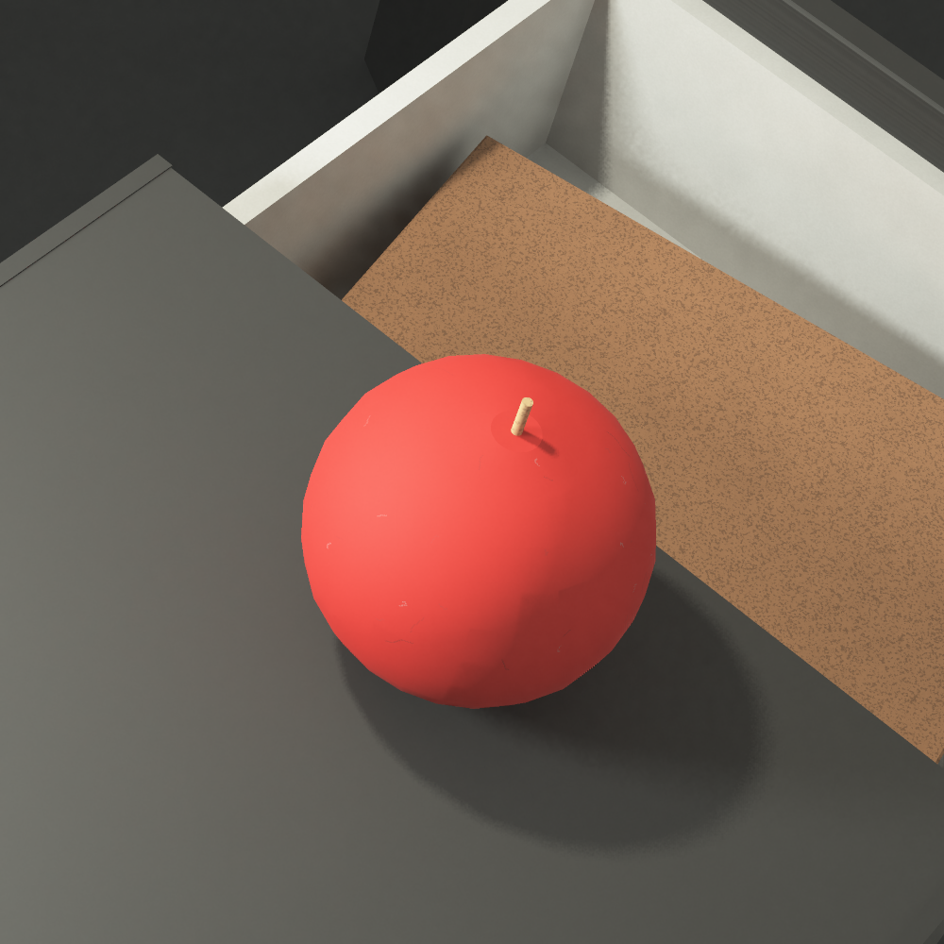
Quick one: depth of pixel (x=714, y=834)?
66.4 centimetres
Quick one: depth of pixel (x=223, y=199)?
231.2 centimetres
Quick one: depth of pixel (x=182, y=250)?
73.5 centimetres
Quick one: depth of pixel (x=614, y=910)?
64.6 centimetres
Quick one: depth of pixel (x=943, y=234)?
85.6 centimetres
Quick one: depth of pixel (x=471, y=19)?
223.0 centimetres
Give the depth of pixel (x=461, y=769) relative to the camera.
66.0 centimetres
